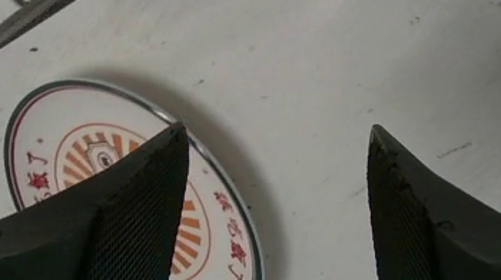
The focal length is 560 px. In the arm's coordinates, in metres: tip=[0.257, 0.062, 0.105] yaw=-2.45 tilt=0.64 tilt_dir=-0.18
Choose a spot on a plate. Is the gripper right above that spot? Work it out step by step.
Plate: pixel (73, 129)
Going straight down, the gripper lands at: (385, 35)
Gap right in the picture ≈ -0.178 m
Gap up in the picture ≈ -0.083 m
Picture right, in the arm's axes = (cos(yaw), sin(yaw)) = (cos(-2.45), sin(-2.45)) = (-0.770, -0.638)
Picture up, in the arm's axes = (-sin(yaw), cos(yaw)) = (0.638, -0.770)
Move = gap right × picture right + gap up × picture up = -0.178 × (-0.770, -0.638) + (-0.083) × (0.638, -0.770) = (0.084, 0.177) m
Goal = tip + move = (0.257, 0.062) + (0.084, 0.177) = (0.341, 0.239) m
Length of the move = √(0.084² + 0.177²) = 0.196 m
Lined up (within 0.02 m)? 0.196 ≥ 0.02, so no
